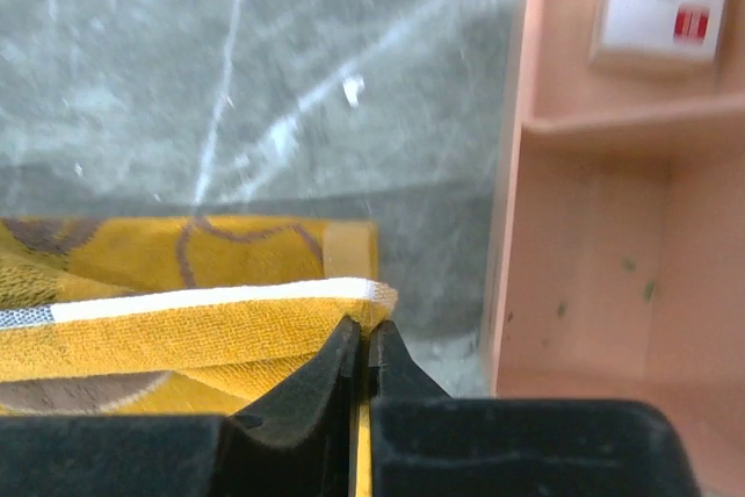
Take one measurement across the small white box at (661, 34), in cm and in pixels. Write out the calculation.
Real span ≈ 3.2 cm
Edges: (594, 34), (720, 34)
Span in pixels = 720 - 594 = 126 px
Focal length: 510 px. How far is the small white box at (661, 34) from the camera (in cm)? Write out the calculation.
Distance from the camera = focal length * real span / span in pixels = 510 * 3.2 / 126 = 13.0 cm
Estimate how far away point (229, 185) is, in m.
0.20
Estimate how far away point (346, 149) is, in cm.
19.0
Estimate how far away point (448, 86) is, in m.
0.18
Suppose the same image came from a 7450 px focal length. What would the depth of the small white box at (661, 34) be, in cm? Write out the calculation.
Distance from the camera = focal length * real span / span in pixels = 7450 * 3.2 / 126 = 189.2 cm
